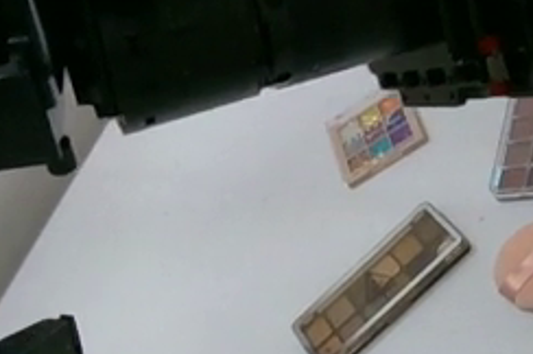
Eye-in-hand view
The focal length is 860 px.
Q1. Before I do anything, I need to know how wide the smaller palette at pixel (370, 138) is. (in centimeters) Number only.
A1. 7.1

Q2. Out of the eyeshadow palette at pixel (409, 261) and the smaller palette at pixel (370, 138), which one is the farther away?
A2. smaller palette

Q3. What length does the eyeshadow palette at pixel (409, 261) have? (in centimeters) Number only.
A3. 12.7

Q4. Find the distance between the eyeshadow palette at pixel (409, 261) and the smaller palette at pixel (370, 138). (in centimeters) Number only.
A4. 12.9

